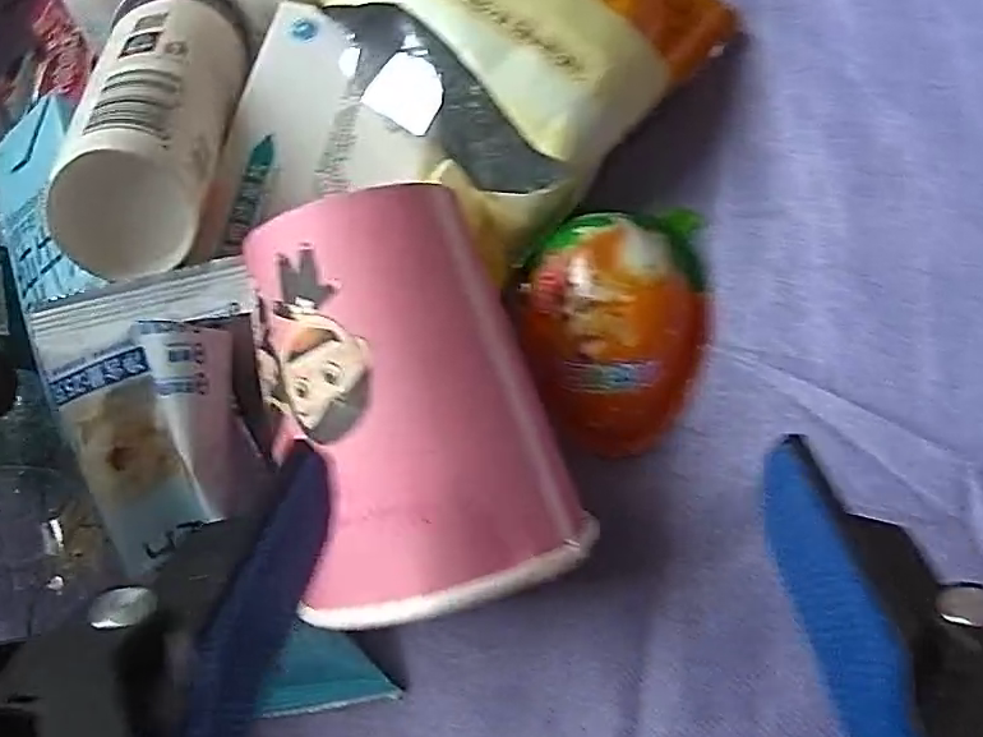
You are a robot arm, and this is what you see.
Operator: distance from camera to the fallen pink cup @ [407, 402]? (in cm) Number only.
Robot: 14.5
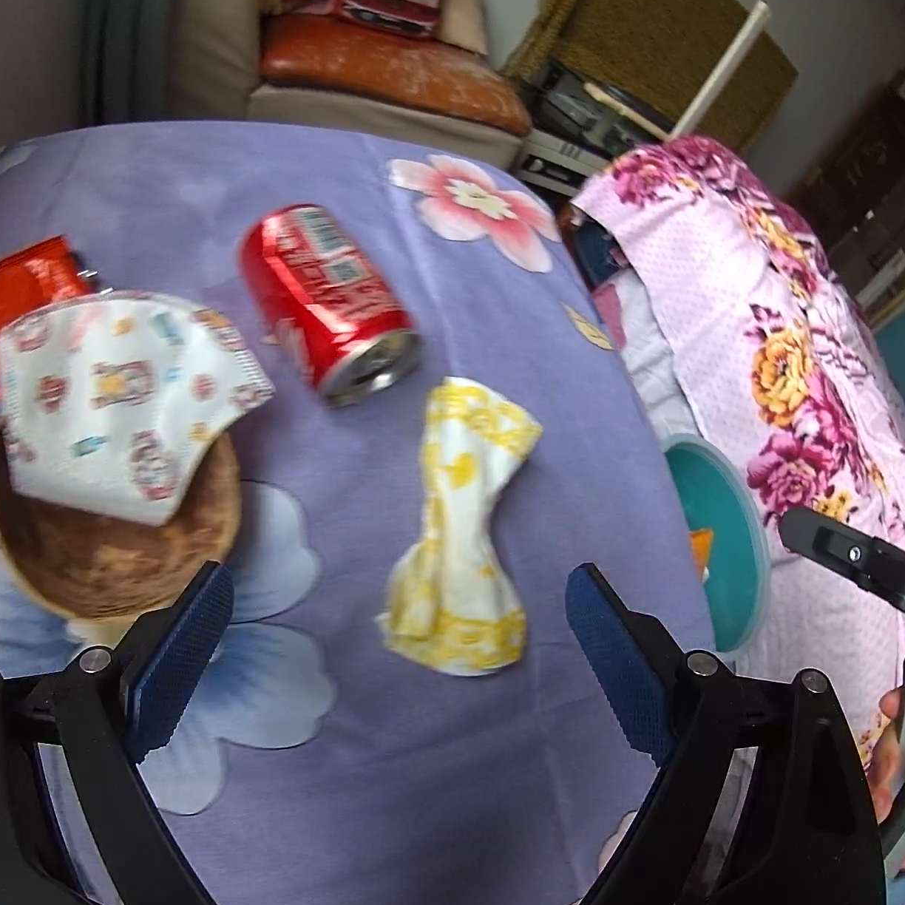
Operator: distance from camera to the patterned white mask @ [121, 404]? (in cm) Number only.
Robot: 14.5
